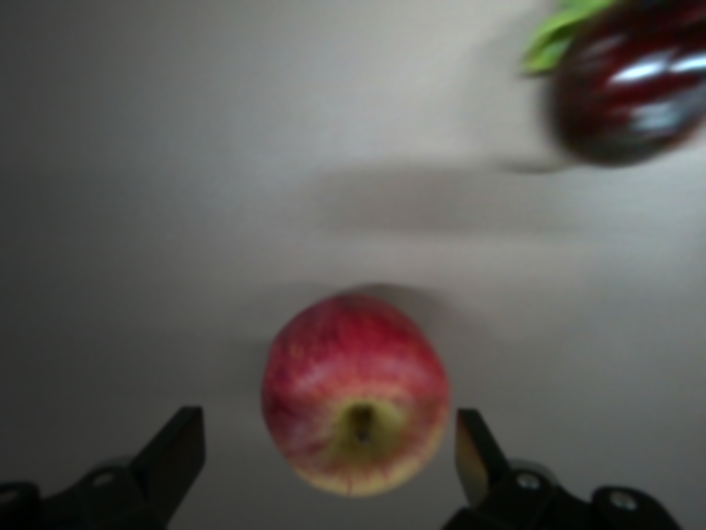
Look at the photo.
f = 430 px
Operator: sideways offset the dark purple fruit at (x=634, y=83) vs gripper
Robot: 9.9cm to the right
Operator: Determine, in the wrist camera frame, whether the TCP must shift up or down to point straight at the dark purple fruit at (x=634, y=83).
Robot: up
